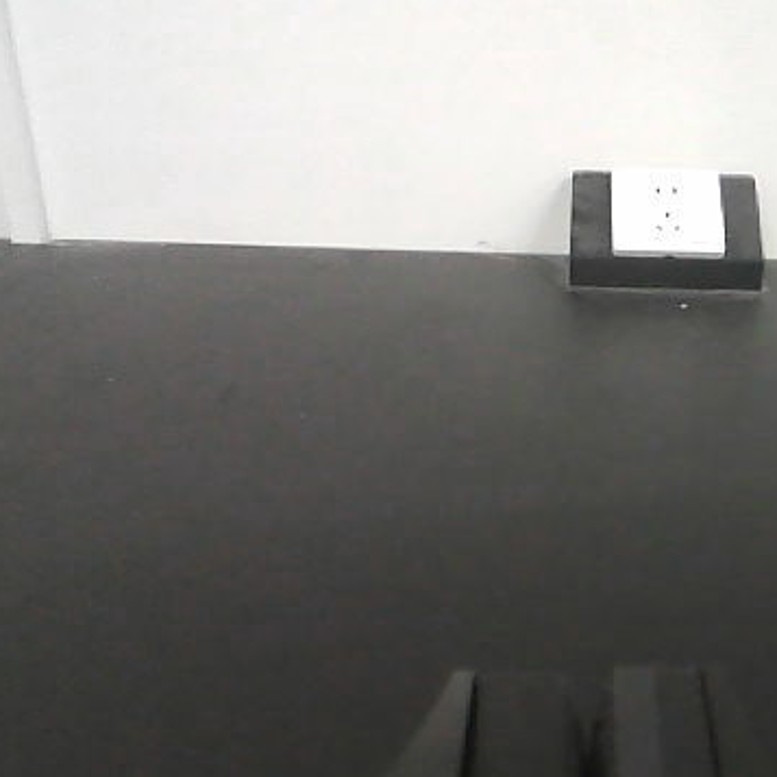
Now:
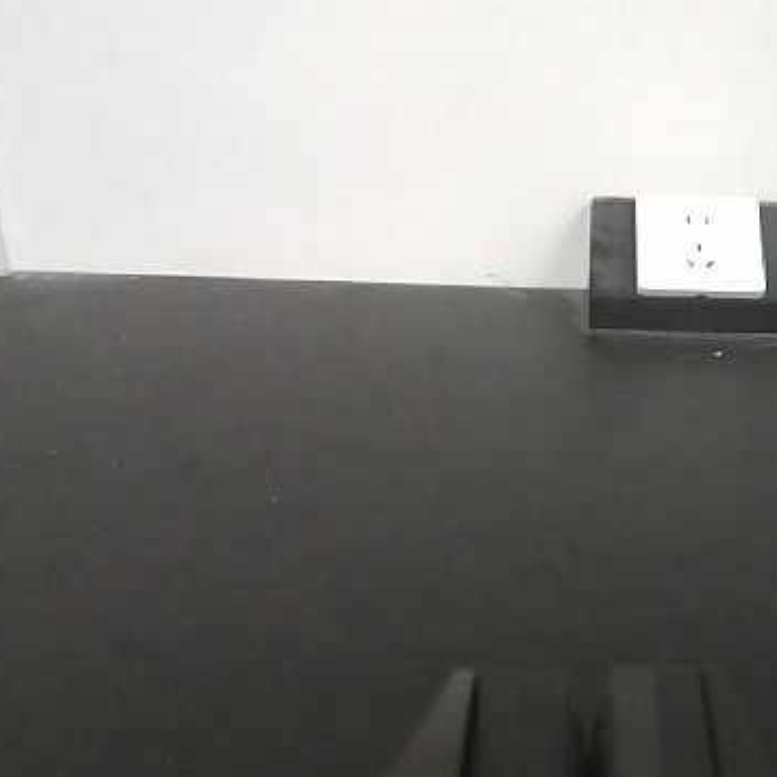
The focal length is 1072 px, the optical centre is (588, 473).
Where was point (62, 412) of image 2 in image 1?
[113, 353]
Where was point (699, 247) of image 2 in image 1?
[667, 213]
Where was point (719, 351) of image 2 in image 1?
[684, 304]
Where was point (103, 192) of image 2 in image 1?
[134, 169]
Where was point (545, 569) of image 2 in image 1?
[531, 468]
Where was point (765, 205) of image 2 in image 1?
[725, 178]
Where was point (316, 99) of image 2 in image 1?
[326, 84]
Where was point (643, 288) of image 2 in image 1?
[617, 250]
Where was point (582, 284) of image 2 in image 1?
[563, 248]
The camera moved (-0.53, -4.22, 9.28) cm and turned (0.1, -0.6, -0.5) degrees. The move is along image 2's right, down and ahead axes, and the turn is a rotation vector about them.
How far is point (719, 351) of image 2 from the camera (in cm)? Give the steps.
In image 1: (684, 304)
Lens distortion: small
Corrected for the turn = (684, 304) rotated by (-0.1, 0.6, 0.5) degrees = (697, 307)
Shift in y = 307 - 351 = -44 px
Pixels from centre = 307 - 473 = -166 px
Depth = (focal length * move down - pixels from centre * move ahead) / shift = (1072 * (-4.22) - (-166) * 9.28) / (-44) = (-4523.84 - (-1540.48)) / (-44) = -2983.36 / (-44) = 67.8 cm
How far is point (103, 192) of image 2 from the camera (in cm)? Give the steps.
In image 1: (134, 169)
Lens distortion: small
Corrected for the turn = (134, 169) rotated by (-0.1, 0.6, 0.5) degrees = (150, 168)
Shift in x = 150 - 103 = 47 px
Pixels from centre = 150 - 588 = -438 px
Depth = (focal length * move right - pixels from centre * move ahead) / shift = (1072 * (-0.53) - (-438) * 9.28) / 47 = (-568.16 - (-4064.64)) / 47 = 3496.48 / 47 = 74.4 cm
